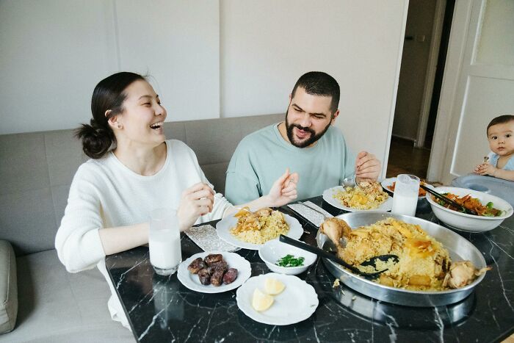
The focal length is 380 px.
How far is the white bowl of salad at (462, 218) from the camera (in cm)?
143.5
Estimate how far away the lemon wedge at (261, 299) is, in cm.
91.7
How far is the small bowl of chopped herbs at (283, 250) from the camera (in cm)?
111.6
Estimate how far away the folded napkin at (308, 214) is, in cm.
150.3
